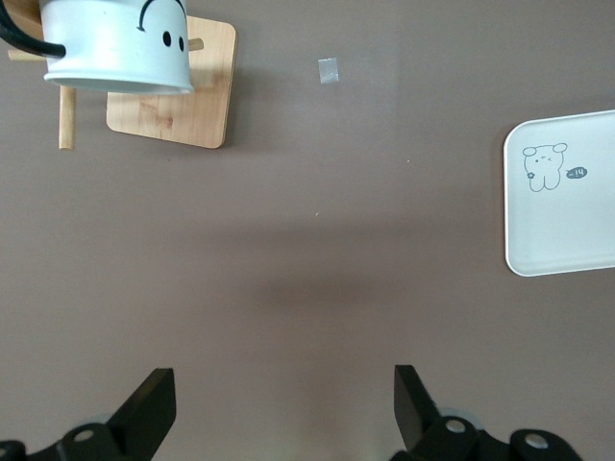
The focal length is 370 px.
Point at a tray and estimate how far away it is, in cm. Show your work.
Position in the image: (558, 158)
Opposite edges: (559, 118), (561, 272)
Span in pixels = √((561 − 559)² + (272 − 118)²) = 154 px
Actual span ≈ 21.7 cm
Distance = focal length × actual span / span in pixels = 370 × 21.7 / 154 = 52.1 cm
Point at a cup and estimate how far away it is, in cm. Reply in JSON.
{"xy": [106, 45], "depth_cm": 22.0}
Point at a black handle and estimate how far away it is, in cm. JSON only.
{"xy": [39, 48], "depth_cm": 21.1}
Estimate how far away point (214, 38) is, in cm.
48.0
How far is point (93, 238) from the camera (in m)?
0.55
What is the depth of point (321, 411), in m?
0.61
